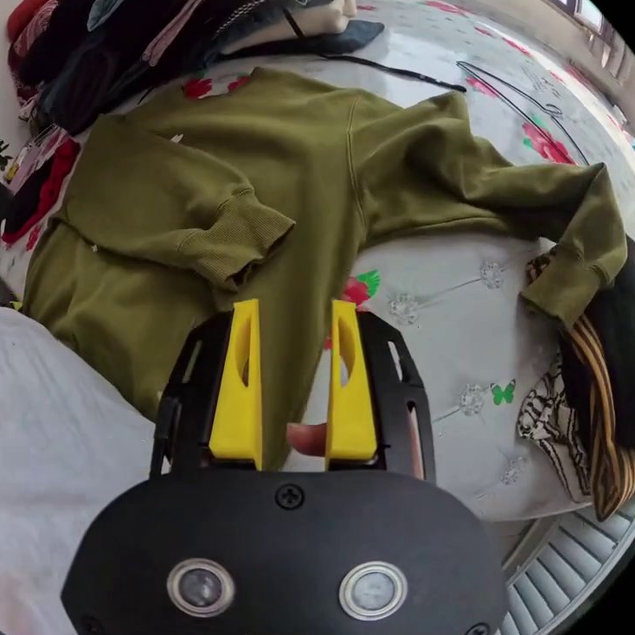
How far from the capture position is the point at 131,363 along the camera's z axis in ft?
0.850

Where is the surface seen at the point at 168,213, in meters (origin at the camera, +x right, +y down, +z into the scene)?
(-0.223, -0.159, 0.298)

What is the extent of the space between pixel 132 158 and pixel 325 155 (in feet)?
1.299

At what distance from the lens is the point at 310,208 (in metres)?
0.276

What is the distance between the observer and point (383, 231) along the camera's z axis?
0.285 metres

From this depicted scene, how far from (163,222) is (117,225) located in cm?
11.2

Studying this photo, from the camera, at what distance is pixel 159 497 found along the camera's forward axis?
3.9 cm

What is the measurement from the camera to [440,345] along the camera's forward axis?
0.266 m

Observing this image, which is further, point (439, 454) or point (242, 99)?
point (242, 99)

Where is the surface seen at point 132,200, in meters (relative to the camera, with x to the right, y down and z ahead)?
(-0.317, -0.205, 0.308)

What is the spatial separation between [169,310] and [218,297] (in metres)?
0.077

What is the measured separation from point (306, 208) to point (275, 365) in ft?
0.623

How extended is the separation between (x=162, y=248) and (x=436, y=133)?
15.26 inches

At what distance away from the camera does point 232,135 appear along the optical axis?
1.024ft

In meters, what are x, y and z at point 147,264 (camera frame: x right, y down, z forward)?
(-0.244, -0.076, 0.287)

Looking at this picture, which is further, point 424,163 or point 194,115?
point 194,115

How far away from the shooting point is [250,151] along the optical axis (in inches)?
11.91

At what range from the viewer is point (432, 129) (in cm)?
23.1

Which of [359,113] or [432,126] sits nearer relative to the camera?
[432,126]

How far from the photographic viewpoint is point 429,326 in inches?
10.64

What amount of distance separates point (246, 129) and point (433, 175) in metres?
0.297
